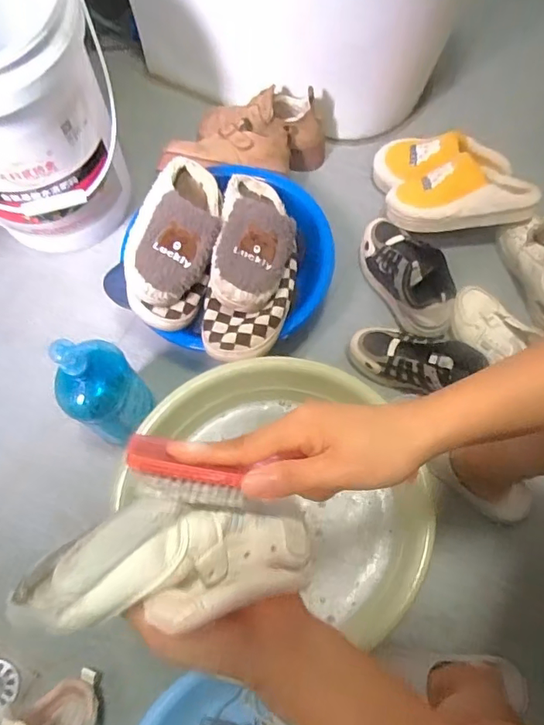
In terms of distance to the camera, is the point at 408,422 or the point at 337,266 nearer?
the point at 408,422

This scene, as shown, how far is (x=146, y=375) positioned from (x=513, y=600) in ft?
2.266

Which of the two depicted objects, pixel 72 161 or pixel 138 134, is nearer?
pixel 72 161

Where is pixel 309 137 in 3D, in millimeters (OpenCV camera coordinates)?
(72, -387, 943)

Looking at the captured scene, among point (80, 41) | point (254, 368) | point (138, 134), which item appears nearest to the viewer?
point (254, 368)

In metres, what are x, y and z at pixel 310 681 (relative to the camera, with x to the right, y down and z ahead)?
(0.022, 0.179, 0.246)

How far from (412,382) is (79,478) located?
0.556 meters

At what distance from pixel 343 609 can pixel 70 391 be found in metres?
0.454

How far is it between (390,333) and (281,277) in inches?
7.97

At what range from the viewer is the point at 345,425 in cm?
29.3

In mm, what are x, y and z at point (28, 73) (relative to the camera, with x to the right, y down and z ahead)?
(-299, -345, 680)

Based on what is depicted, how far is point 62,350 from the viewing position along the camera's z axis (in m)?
0.599

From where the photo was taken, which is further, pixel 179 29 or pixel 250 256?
pixel 179 29

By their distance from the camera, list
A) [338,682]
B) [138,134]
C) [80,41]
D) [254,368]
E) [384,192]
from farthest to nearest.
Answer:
[138,134] → [384,192] → [80,41] → [254,368] → [338,682]

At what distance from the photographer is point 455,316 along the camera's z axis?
813 millimetres

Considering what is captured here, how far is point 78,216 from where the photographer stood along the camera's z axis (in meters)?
0.870

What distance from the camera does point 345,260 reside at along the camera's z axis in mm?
877

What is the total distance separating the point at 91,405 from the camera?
2.138 feet

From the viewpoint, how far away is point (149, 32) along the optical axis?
3.381 feet

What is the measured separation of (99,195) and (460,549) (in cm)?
81.2

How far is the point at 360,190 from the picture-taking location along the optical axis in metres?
0.975

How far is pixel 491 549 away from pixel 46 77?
906mm

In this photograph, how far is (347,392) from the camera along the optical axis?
67.6 cm
